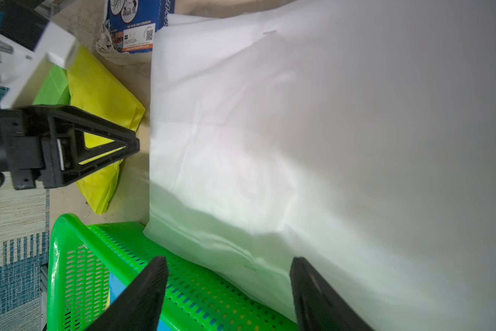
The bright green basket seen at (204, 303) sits 104 millimetres from the gripper's fingertips.
